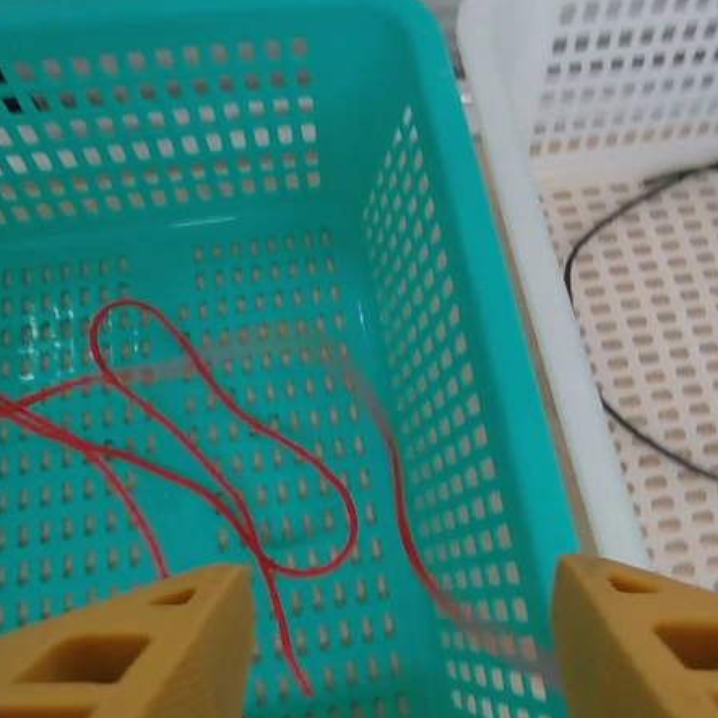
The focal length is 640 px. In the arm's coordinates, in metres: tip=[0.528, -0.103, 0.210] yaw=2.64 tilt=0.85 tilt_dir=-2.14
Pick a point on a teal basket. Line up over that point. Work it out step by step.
Teal basket: pixel (241, 156)
Where the gripper would land: (364, 605)
Gap right in the image ≈ -0.061 m
Gap up in the image ≈ 0.191 m
Image right, in the arm's axes = (cos(yaw), sin(yaw)) = (cos(2.64), sin(2.64)) = (-0.877, 0.481)
Image up, in the arm's axes = (-sin(yaw), cos(yaw)) = (-0.481, -0.877)
Move = gap right · image right + gap up · image up = -0.061 · (-0.877, 0.481) + 0.191 · (-0.481, -0.877) = (-0.038, -0.197) m
New position = tip + move = (0.528, -0.103) + (-0.038, -0.197) = (0.490, -0.300) m
Length of the move = √((-0.038)² + (-0.197)²) = 0.201 m
Already lined up (within 0.02 m)? 0.201 ≥ 0.02, so no
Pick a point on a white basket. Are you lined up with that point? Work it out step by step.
White basket: pixel (613, 78)
Where the gripper would land: (364, 605)
Gap right in the image ≈ 0.110 m
Gap up in the image ≈ 0.230 m
Image right, in the arm's axes = (cos(yaw), sin(yaw)) = (cos(2.64), sin(2.64)) = (-0.877, 0.481)
Image up, in the arm's axes = (-sin(yaw), cos(yaw)) = (-0.481, -0.877)
Move = gap right · image right + gap up · image up = 0.110 · (-0.877, 0.481) + 0.230 · (-0.481, -0.877) = (-0.207, -0.149) m
New position = tip + move = (0.528, -0.103) + (-0.207, -0.149) = (0.321, -0.252) m
Length of the move = √((-0.207)² + (-0.149)²) = 0.255 m
Lined up (within 0.02 m)? 0.255 ≥ 0.02, so no
